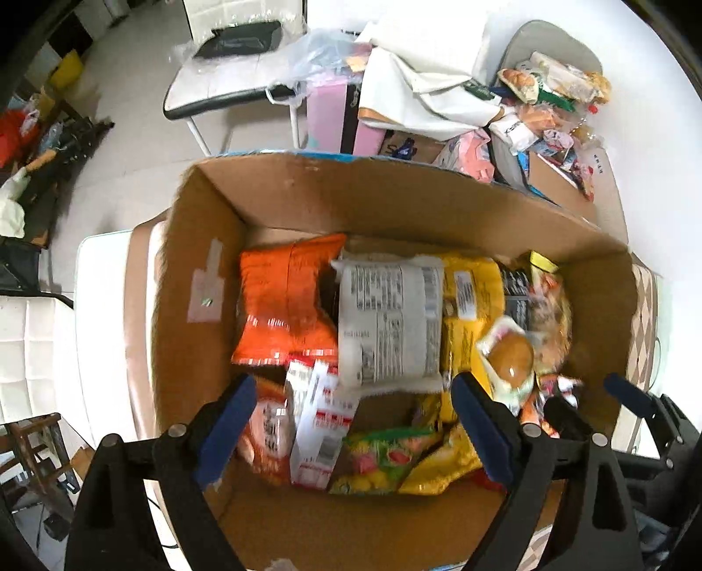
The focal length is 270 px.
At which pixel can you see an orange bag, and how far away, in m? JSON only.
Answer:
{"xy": [285, 303], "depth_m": 0.162}

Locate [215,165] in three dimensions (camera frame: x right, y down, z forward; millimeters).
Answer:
(-68, -65, 108)

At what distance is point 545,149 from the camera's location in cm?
53.1

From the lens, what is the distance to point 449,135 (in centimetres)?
60.6

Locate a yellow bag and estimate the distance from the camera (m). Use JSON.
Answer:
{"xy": [470, 308], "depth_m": 0.182}

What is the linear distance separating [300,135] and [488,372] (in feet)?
3.151

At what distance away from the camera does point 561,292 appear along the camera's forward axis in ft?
0.621

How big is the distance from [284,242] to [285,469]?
6.90 inches

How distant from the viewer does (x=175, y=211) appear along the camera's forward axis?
102 millimetres

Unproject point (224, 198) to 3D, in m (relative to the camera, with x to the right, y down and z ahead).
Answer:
(-0.079, -0.061, 0.144)

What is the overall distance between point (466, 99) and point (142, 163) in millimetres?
1291

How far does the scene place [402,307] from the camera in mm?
164

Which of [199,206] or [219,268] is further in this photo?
[219,268]

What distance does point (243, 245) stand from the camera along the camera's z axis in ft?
0.649

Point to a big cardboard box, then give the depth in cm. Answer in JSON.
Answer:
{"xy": [395, 207], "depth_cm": 15.3}

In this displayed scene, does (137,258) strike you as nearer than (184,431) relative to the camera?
No

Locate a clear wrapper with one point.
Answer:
(509, 356)

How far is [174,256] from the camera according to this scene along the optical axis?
10.9cm

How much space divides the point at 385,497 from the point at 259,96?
802mm

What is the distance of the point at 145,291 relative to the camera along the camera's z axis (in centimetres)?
19.7

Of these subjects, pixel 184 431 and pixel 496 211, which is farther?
pixel 496 211
